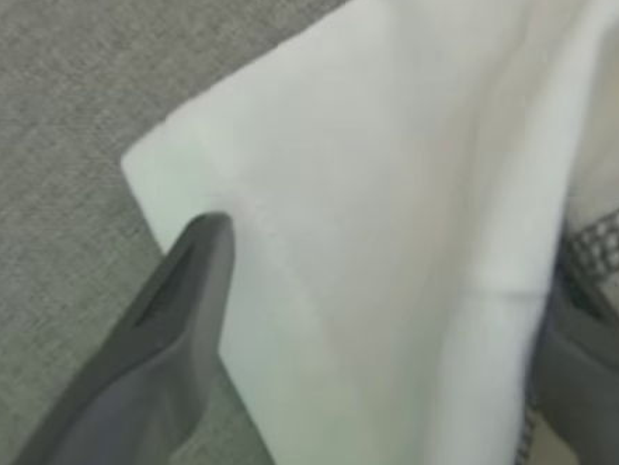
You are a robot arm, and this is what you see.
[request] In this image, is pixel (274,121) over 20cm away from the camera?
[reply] No
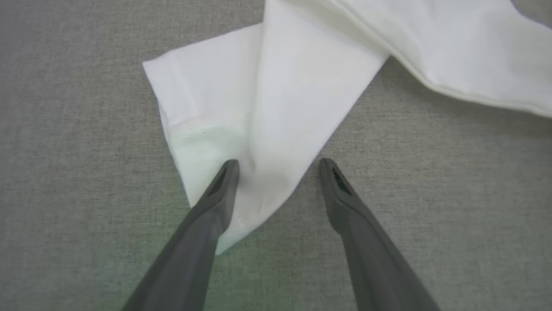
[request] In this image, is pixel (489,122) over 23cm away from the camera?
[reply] No
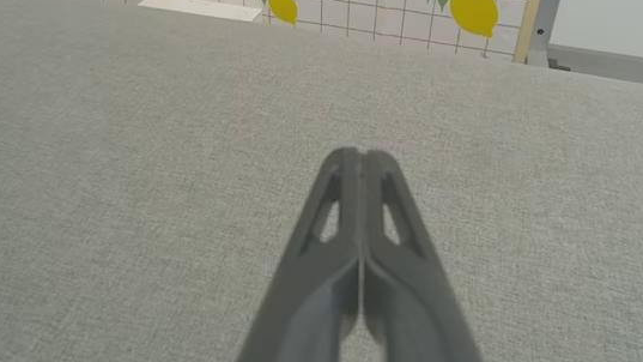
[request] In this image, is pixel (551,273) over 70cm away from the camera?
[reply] No
